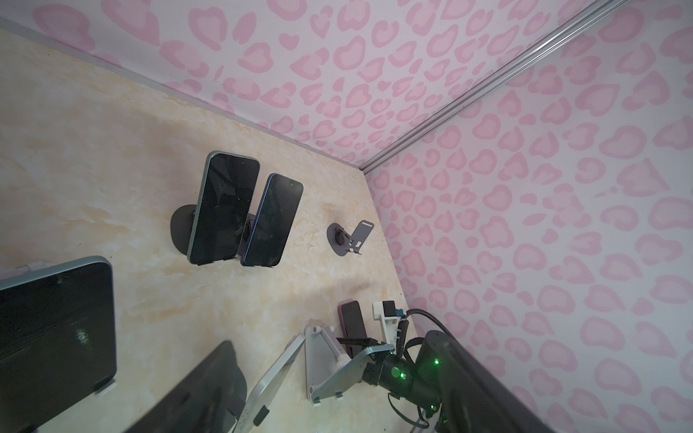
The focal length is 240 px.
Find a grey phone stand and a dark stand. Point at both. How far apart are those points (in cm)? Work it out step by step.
Grey phone stand: at (343, 242), depth ~ 63.6 cm
Dark stand: at (184, 215), depth ~ 36.6 cm
Difference in the image plane ~ 25.4 cm
Depth difference = 63.6 - 36.6 = 27.0 cm
Straight-line distance = sqrt(difference in the image plane**2 + depth difference**2) = sqrt(25.4**2 + 27.0**2) = 37.1 cm
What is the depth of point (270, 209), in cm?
39.1
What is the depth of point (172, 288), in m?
0.32
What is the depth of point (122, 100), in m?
0.36
